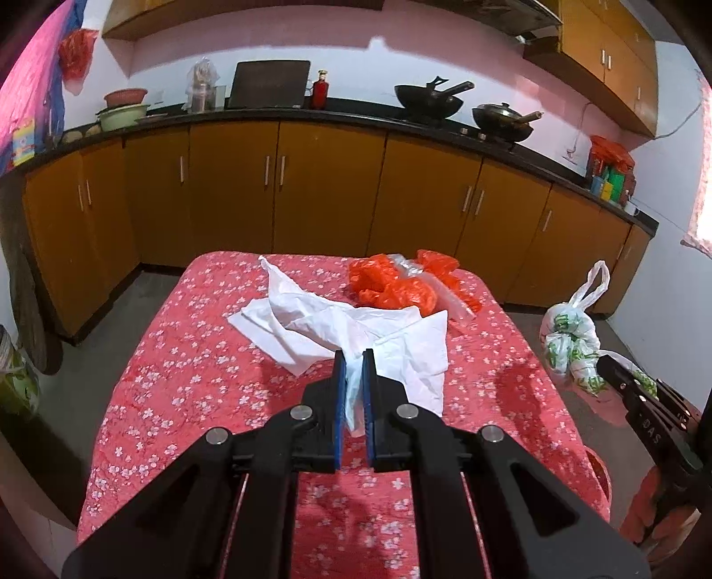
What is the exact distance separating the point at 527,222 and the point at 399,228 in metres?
0.591

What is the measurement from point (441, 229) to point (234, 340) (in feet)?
3.100

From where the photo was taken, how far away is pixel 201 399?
0.744ft

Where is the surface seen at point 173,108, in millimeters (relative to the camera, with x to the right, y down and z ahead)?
(-1102, -1091, 1109)

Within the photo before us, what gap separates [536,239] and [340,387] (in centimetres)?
131.2

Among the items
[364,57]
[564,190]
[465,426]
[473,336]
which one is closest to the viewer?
[465,426]

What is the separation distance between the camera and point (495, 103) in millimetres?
1169

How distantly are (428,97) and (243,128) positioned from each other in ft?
2.385

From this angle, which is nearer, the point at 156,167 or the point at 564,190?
the point at 156,167

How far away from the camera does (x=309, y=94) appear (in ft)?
3.833

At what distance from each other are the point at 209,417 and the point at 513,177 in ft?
3.907

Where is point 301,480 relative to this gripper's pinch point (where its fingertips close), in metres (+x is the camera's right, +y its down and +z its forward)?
(-0.044, 0.122, 0.053)

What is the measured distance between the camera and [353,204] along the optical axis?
0.989m

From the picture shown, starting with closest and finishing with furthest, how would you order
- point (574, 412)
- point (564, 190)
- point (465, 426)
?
point (465, 426)
point (574, 412)
point (564, 190)

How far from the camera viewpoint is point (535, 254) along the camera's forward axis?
1.107m

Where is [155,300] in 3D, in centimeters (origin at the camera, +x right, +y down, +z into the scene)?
(-91.4, 4.9, 100.8)

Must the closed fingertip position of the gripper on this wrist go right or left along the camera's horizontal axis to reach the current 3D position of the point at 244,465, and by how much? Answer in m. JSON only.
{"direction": "left", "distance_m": 0.031}

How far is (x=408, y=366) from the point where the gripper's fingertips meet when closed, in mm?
27

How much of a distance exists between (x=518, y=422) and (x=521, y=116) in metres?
1.258

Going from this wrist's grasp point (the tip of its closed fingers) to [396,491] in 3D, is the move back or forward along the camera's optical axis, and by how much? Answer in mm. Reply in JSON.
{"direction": "forward", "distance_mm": 54}

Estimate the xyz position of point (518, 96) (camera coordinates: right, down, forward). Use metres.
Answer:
(0.980, -1.156, 1.121)

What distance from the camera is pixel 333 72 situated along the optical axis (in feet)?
3.644

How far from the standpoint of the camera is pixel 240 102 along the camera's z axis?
1.108 meters

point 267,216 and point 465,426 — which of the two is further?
point 267,216

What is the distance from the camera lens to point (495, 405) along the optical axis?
0.887 feet

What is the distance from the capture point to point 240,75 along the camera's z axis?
103.5 cm

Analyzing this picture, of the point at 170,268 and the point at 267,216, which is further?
the point at 170,268
